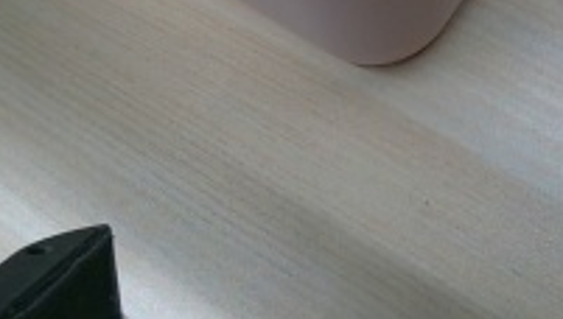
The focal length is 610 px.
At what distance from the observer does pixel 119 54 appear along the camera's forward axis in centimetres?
18.5

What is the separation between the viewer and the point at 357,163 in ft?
0.506

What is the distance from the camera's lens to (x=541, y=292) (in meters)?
0.132

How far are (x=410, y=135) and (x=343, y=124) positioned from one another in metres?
0.018

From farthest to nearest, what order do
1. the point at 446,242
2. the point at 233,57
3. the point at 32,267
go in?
the point at 233,57 → the point at 446,242 → the point at 32,267

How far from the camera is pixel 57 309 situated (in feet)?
0.254

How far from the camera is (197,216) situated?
0.163 meters

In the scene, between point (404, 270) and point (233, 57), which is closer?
point (404, 270)

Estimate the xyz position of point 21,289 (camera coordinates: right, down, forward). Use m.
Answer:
(-0.030, 0.015, 0.074)

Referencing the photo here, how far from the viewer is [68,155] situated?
18.0 cm

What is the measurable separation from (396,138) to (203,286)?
0.062 meters

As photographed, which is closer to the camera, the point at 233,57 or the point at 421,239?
the point at 421,239

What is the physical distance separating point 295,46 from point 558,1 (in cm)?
6.9

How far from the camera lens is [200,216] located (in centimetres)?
16.3

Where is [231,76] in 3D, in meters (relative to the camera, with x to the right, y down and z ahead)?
(-0.013, -0.022, 0.172)

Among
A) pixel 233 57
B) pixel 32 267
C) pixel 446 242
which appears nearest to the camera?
pixel 32 267

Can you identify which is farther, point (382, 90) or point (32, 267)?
point (382, 90)

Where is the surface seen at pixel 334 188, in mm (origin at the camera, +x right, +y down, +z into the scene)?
(14, 8, 154)

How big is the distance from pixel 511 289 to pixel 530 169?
29 mm

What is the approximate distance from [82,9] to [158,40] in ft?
0.093

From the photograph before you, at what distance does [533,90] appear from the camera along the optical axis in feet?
0.479

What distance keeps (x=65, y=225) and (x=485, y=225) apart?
0.369 feet

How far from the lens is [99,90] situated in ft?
0.601
